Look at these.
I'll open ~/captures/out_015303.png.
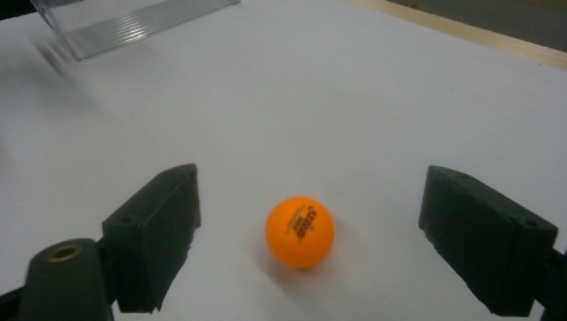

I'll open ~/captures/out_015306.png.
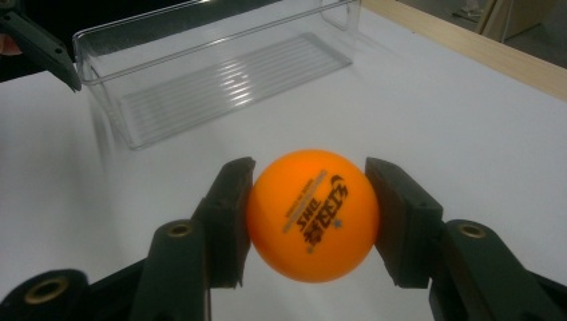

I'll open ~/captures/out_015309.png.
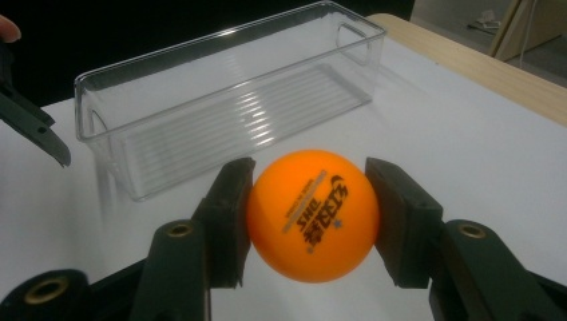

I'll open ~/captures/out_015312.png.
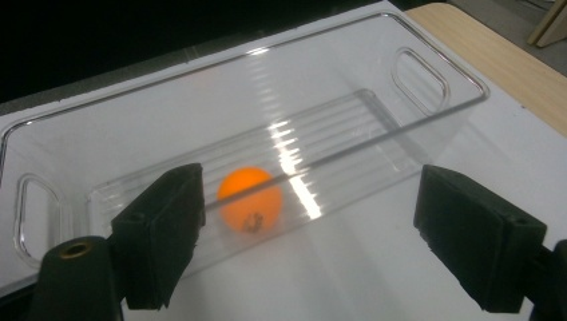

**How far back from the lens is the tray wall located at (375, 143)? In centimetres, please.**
Approximately 14.4 centimeters.

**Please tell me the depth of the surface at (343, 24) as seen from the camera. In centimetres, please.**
About 20.3 centimeters.

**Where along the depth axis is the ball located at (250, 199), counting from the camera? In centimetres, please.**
About 13.6 centimeters.

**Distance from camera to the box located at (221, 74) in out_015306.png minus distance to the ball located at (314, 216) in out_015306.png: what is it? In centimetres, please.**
25.5 centimeters more distance.

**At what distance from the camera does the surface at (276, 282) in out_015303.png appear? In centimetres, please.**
Roughly 17.5 centimeters.

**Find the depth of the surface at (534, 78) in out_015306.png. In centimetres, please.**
The surface at (534, 78) in out_015306.png sits about 32.1 centimeters away.

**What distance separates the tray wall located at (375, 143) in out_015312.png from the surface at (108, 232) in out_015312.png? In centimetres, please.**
About 18.2 centimeters, straight-line.

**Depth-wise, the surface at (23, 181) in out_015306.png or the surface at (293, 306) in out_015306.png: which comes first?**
The closer one is the surface at (293, 306) in out_015306.png.

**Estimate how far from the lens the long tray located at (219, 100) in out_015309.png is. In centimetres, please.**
It's about 21.9 centimeters away.

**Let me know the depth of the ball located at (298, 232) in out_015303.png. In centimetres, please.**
Depth: 15.1 centimeters.

